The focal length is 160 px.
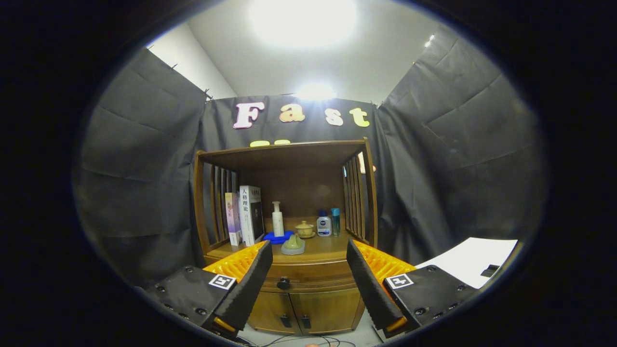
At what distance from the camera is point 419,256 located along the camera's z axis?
774 millimetres

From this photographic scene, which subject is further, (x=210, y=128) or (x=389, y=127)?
(x=389, y=127)

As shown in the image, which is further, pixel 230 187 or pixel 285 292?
pixel 230 187

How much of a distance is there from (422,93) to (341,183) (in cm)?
107.3

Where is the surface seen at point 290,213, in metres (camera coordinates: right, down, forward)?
(-0.105, 0.183, 0.728)

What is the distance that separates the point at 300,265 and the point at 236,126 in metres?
1.352

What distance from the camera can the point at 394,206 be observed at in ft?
3.699

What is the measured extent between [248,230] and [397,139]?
1.418 meters

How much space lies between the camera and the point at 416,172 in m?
0.987

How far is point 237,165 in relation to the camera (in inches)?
23.38

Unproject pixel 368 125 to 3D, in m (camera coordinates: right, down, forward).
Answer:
(0.603, -0.667, 1.521)

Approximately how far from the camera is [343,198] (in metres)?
0.747

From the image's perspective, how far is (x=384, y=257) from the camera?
0.101 metres

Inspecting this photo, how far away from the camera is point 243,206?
0.524 meters

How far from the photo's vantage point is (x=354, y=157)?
577mm

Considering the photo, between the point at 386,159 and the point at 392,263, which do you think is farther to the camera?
the point at 386,159

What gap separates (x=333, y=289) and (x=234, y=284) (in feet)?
1.421
